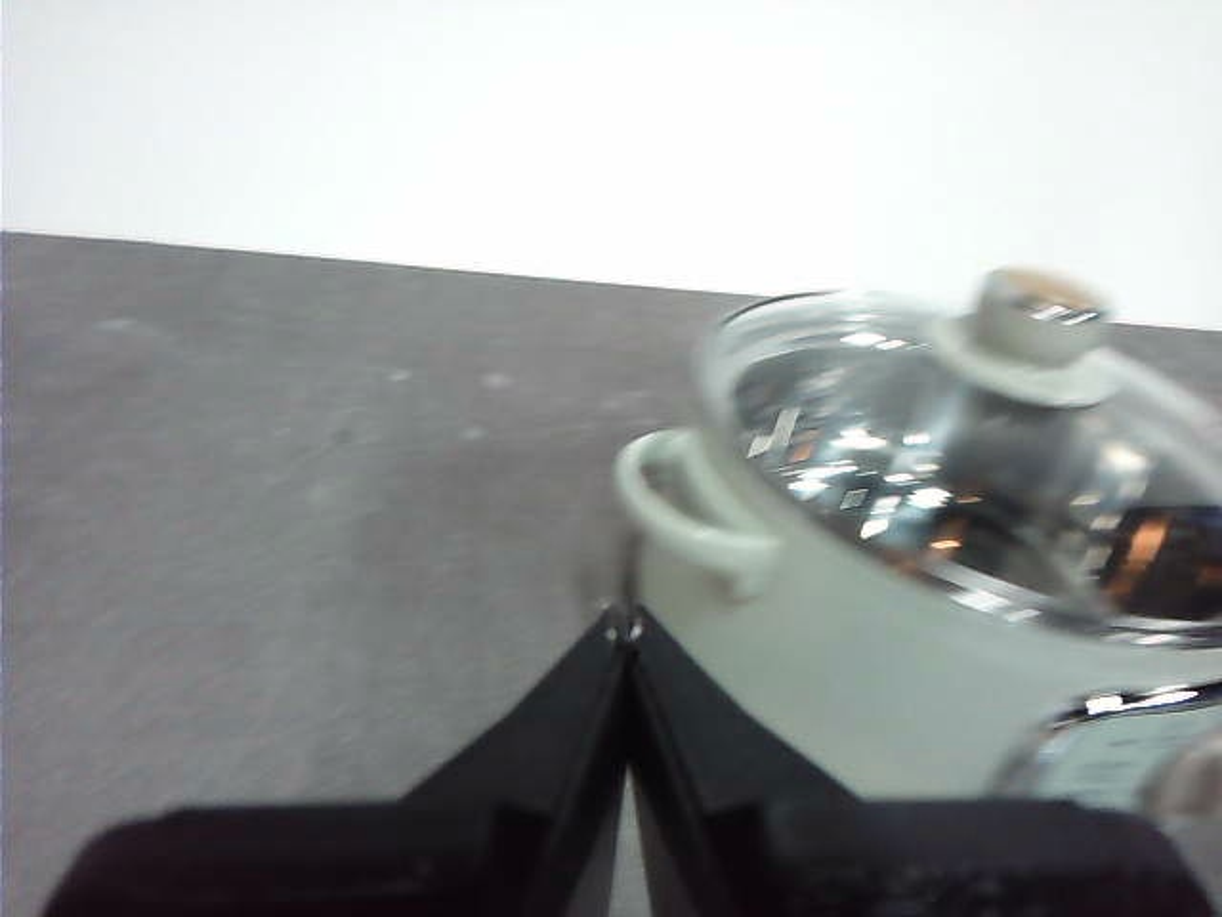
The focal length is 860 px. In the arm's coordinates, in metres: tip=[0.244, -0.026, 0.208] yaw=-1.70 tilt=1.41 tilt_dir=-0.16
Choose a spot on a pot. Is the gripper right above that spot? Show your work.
Pot: pixel (820, 650)
Spot straight below the gripper: below the picture
Gap right in the picture ≈ 0.079 m
Gap up in the picture ≈ 0.112 m
Picture right, in the arm's axes = (cos(yaw), sin(yaw)) = (cos(-1.70), sin(-1.70)) = (-0.129, -0.992)
Picture up, in the arm's axes = (-sin(yaw), cos(yaw)) = (0.992, -0.129)
Move = gap right × picture right + gap up × picture up = 0.079 × (-0.129, -0.992) + 0.112 × (0.992, -0.129) = (0.101, -0.093) m
Goal = tip + move = (0.244, -0.026) + (0.101, -0.093) = (0.345, -0.119) m
Distance to move = √(0.101² + (-0.093)²) = 0.137 m
Lined up (within 0.02 m)? 0.137 ≥ 0.02, so no
